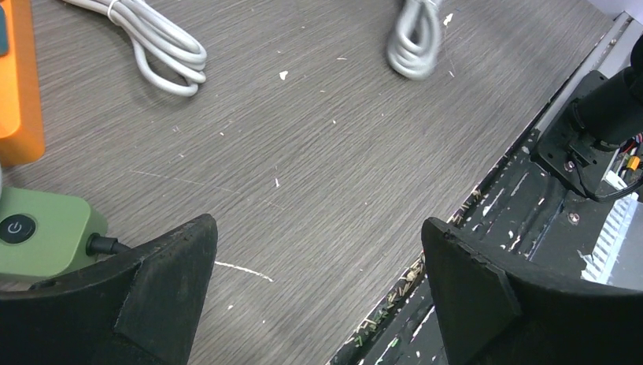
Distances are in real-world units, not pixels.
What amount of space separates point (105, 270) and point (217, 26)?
27.8 cm

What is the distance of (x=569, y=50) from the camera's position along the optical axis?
17.59 inches

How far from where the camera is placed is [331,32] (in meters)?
0.34

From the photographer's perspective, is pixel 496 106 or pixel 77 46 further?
pixel 496 106

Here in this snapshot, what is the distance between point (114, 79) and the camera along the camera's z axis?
0.852 ft

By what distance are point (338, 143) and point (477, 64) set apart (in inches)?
8.37

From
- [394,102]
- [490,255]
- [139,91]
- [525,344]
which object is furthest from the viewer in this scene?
[394,102]

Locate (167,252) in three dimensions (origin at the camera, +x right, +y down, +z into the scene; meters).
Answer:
(-0.046, 0.021, 0.102)

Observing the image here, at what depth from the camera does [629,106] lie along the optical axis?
1.037ft

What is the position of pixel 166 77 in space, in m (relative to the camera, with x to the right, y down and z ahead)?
(-0.123, -0.083, 0.271)

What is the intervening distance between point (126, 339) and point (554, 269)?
1.047ft

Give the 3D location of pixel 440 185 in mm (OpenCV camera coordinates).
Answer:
(104, 3, 295)

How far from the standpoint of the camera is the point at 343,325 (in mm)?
225

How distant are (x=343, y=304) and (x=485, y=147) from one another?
0.21m

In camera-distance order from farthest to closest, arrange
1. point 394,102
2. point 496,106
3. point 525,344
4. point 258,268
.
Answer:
point 496,106 > point 394,102 > point 258,268 > point 525,344

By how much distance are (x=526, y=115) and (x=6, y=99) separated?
1.451 feet

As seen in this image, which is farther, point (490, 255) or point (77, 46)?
point (77, 46)

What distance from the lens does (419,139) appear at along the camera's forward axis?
0.31 metres

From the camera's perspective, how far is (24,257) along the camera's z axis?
0.17 metres

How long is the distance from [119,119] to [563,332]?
10.89 inches

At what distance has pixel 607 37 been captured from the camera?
1.605ft

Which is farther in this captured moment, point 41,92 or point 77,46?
point 77,46

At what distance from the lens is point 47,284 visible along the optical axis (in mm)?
76
